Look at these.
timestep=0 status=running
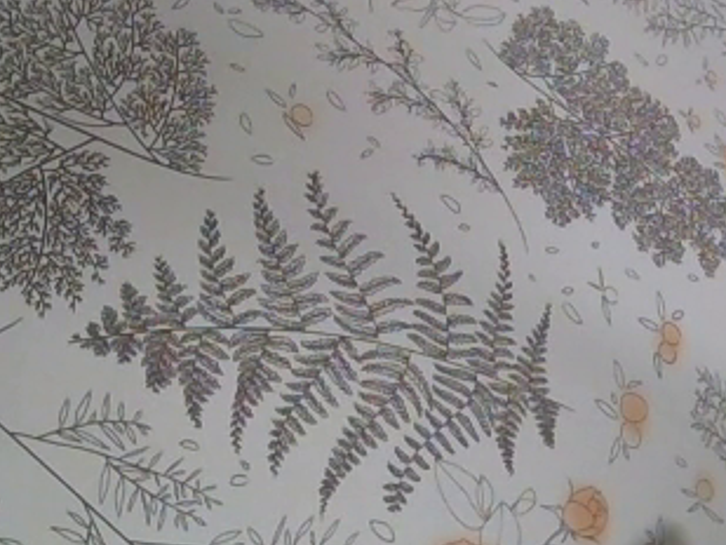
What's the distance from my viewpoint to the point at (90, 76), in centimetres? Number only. 26.2
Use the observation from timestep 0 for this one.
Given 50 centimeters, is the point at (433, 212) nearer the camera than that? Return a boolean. True
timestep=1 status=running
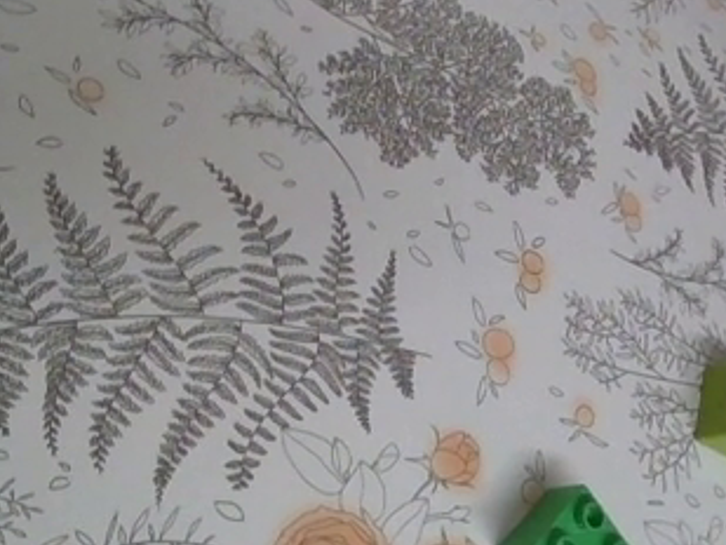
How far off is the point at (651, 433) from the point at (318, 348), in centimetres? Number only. 13.8
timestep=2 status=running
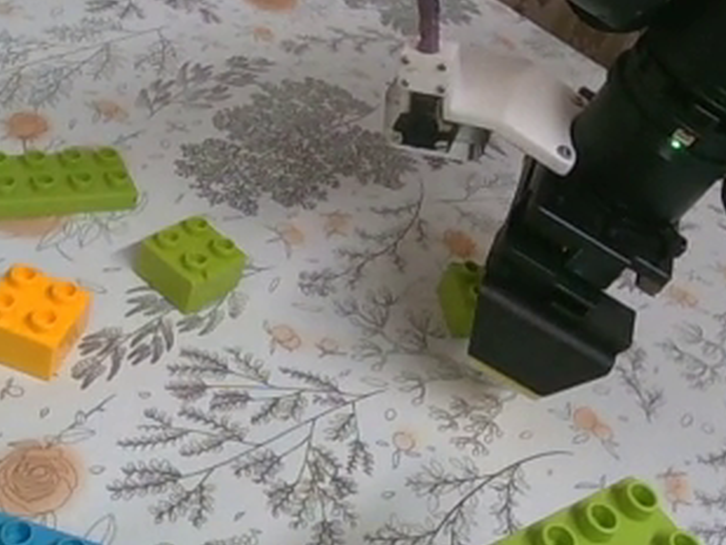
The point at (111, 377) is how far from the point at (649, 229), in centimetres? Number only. 20.9
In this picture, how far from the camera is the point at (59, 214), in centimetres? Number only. 40.4
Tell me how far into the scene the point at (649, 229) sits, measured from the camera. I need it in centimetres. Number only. 33.9
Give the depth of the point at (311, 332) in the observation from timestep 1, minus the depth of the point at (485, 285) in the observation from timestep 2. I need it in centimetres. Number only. -5.4
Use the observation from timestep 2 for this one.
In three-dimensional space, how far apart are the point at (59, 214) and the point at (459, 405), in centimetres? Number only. 19.2
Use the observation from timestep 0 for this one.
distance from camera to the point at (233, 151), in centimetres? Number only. 27.7
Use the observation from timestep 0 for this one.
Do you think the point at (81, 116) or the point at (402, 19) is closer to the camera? point at (81, 116)
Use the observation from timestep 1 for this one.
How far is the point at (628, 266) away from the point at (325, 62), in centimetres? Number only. 14.3
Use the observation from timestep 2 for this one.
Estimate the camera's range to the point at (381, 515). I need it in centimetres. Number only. 33.8
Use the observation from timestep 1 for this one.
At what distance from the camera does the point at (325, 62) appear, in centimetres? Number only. 31.9
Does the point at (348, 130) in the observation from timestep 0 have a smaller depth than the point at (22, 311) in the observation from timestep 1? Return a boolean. False
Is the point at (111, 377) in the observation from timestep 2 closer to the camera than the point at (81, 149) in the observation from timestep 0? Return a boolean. False
